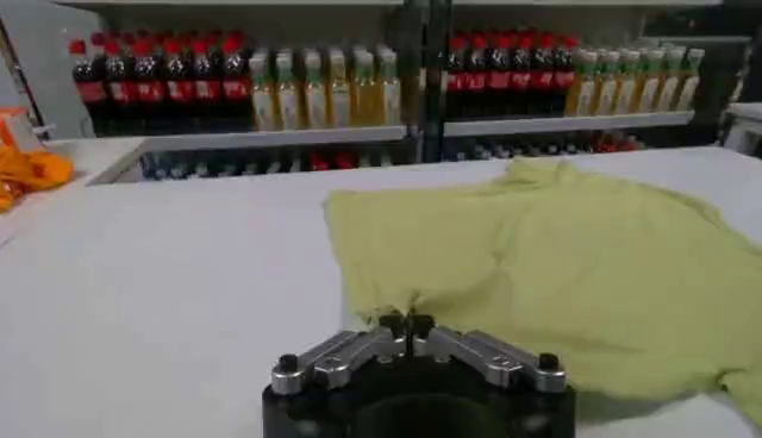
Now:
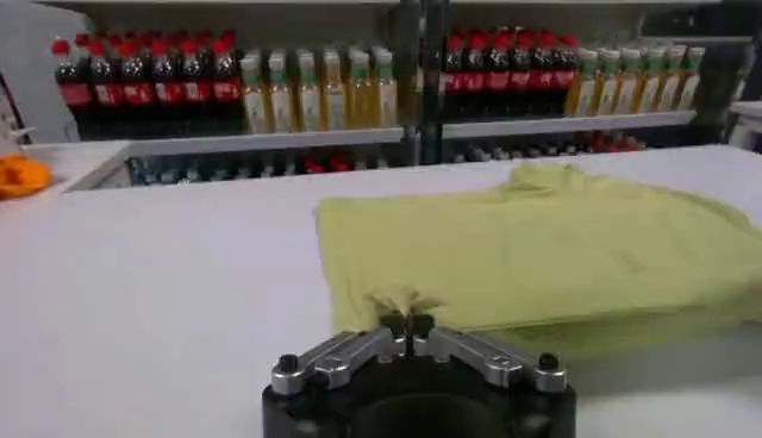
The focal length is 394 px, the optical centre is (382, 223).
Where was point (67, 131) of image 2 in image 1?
[83, 128]
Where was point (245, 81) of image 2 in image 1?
[254, 80]
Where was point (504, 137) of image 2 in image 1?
[504, 136]
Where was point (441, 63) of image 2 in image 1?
[443, 63]
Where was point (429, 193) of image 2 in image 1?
[428, 190]
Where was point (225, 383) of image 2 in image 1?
[242, 356]
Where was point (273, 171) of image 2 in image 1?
[280, 168]
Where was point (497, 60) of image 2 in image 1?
[498, 60]
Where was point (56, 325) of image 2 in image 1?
[90, 305]
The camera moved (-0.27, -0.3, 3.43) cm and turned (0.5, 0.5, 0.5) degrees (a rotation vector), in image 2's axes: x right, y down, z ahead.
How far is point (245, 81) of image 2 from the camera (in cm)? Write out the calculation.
Same point in image 1: (254, 80)
Lens distortion: small
With the camera's turn undone = (254, 80) rotated by (-0.5, -0.5, -0.5) degrees = (249, 85)
Disparity in x = 249 - 245 = 4 px, too small to triangulate
Depth ≈ 102.3 cm
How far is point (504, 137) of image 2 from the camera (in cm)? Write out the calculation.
Same point in image 1: (504, 136)
Lens distortion: small
With the camera's turn undone = (504, 136) rotated by (-0.5, -0.5, -0.5) degrees = (499, 139)
Disparity in x = 499 - 504 = -5 px, too small to triangulate
Depth ≈ 140.8 cm
